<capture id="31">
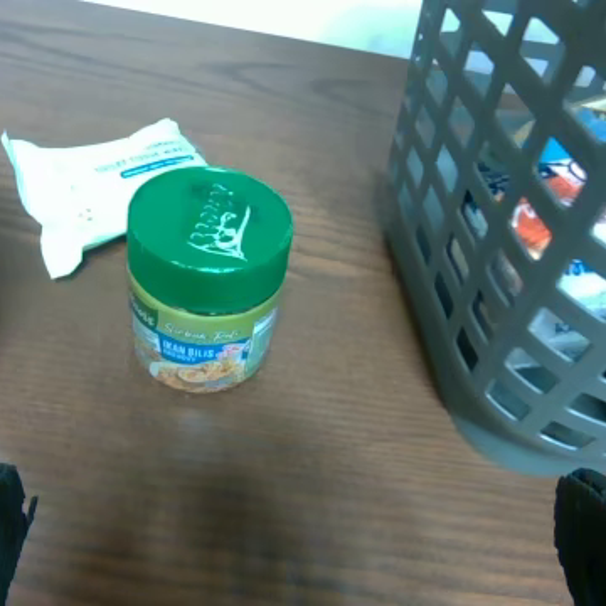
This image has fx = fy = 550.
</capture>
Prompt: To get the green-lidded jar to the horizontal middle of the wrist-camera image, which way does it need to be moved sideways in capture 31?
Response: right

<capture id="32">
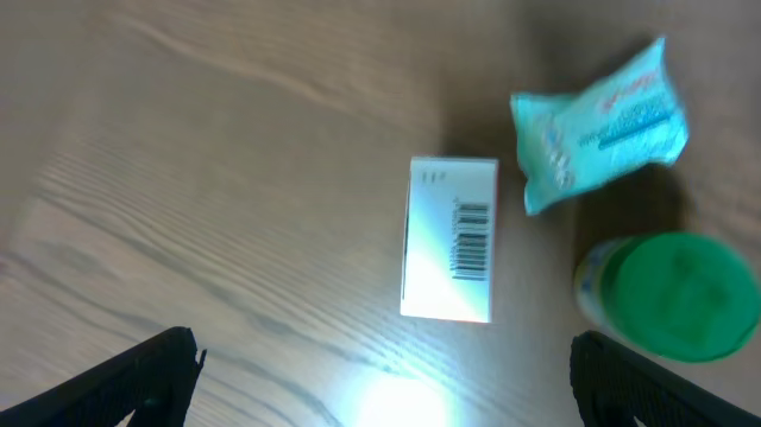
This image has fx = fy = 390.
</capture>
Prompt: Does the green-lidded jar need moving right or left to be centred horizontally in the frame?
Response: left

